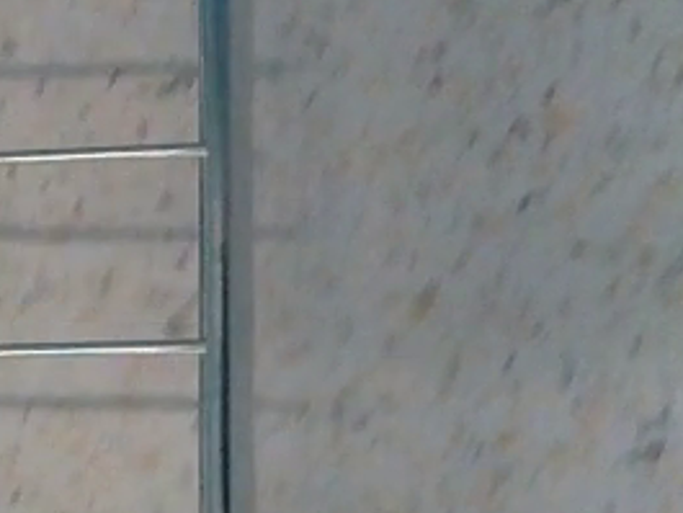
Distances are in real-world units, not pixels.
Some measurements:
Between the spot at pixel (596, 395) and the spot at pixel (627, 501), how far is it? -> 1.8 centimetres
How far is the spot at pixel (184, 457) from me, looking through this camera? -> 17.4 centimetres
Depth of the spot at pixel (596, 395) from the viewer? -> 17.1 centimetres
